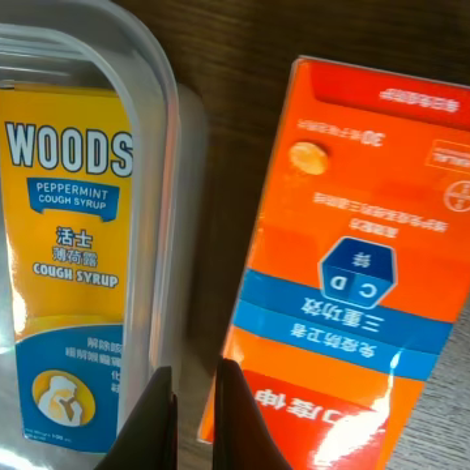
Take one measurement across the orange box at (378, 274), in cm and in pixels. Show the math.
Actual size ~ 6.5 cm
Opposite edges: (253, 243), (467, 296)
Apparent size = sqrt((467 - 253)**2 + (296 - 243)**2) = 220 px
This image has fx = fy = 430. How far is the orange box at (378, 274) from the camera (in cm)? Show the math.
Distance = focal length * actual size / apparent size = 430 * 6.5 / 220 = 12.7 cm
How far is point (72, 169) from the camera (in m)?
0.137
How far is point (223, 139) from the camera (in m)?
0.166
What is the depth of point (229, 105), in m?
0.162
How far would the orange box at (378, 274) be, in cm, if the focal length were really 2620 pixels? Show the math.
Distance = focal length * actual size / apparent size = 2620 * 6.5 / 220 = 77.4 cm
